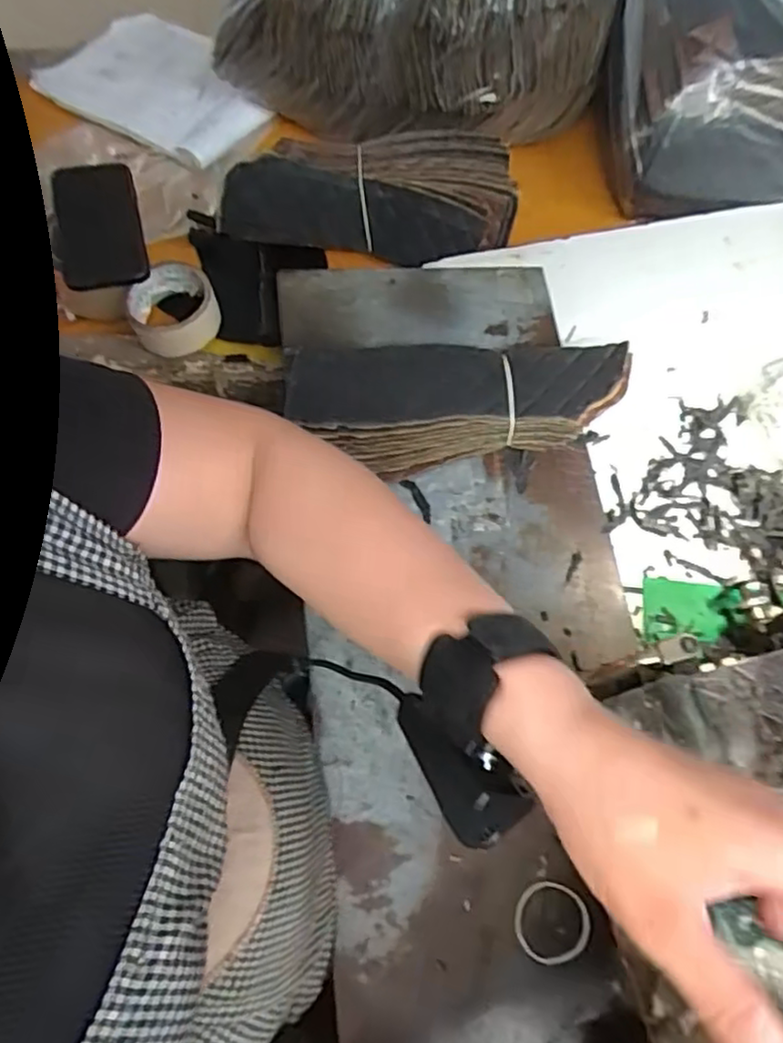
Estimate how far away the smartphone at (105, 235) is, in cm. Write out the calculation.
Edges: (100, 164), (100, 289)
True size across the view ≈ 12.0 cm
Size in the image = 289 − 164 = 125 px
Focal length ≈ 680 px
Depth = focal length × true size / size in the image = 680 × 12.0 / 125 = 65.3 cm
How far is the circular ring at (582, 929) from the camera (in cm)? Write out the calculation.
Edges: (552, 880), (552, 967)
True size across the view ≈ 5.7 cm
Size in the image = 967 − 880 = 87 px
Depth = focal length × true size / size in the image = 680 × 5.7 / 87 = 44.6 cm
